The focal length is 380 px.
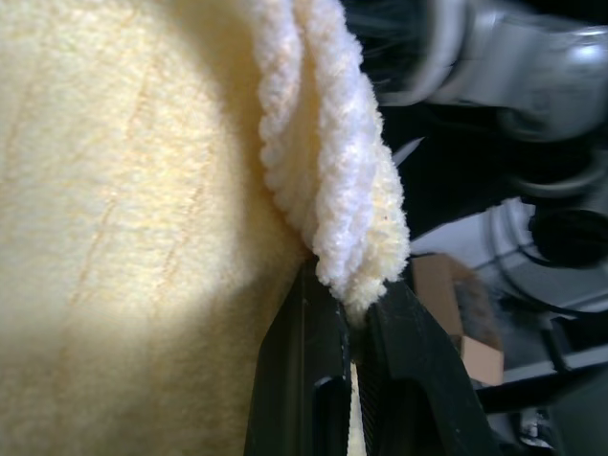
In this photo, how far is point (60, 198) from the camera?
0.225 feet

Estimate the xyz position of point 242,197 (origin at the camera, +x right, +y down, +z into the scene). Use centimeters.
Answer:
(-1.3, -0.7, 8.3)

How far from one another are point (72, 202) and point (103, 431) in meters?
0.044

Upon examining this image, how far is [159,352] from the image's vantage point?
0.250ft

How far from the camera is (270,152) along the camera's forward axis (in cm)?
7.8

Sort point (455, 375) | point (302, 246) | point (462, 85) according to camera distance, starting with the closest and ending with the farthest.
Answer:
point (455, 375) < point (302, 246) < point (462, 85)

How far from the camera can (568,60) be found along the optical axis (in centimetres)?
19.0

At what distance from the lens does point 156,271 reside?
3.00 inches

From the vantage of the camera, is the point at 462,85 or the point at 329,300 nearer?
the point at 329,300

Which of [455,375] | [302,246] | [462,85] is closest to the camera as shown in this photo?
[455,375]

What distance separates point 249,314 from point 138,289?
0.024 metres

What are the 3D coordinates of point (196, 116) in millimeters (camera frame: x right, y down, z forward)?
(-21, -22, 75)

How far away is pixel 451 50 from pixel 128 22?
14.4cm

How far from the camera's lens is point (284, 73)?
0.068 meters

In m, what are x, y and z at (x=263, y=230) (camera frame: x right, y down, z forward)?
(-0.009, 0.001, 0.085)

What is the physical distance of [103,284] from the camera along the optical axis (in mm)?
72

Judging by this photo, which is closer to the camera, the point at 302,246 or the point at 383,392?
the point at 383,392

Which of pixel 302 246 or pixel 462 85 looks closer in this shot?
pixel 302 246

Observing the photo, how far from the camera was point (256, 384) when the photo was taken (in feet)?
0.210

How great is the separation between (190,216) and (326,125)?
0.034 meters

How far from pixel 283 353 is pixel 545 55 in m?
0.206

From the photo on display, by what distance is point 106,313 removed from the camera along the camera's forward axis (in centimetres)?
7.3

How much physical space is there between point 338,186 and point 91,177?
0.046m
